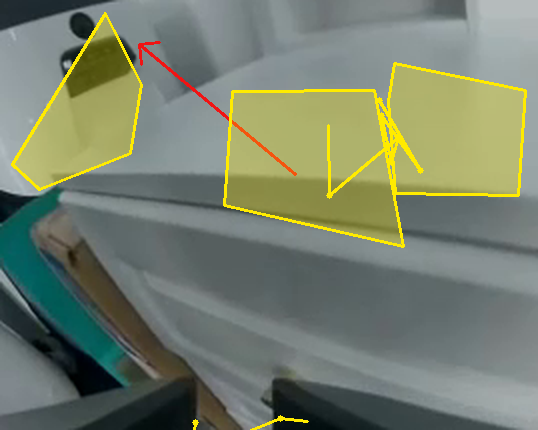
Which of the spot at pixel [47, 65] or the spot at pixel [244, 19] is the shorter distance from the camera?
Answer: spot at pixel [47, 65]
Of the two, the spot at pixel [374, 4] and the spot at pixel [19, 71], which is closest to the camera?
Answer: spot at pixel [19, 71]
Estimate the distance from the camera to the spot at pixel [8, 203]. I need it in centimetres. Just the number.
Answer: 41.7
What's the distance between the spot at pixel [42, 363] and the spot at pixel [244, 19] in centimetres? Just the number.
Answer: 95.2
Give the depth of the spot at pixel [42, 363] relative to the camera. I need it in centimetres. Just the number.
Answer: 53.6
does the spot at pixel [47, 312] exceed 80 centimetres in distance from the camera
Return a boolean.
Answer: False
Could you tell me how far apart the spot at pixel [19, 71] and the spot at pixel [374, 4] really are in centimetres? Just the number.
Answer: 64.2
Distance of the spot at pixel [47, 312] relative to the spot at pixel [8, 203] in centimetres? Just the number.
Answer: 22.1
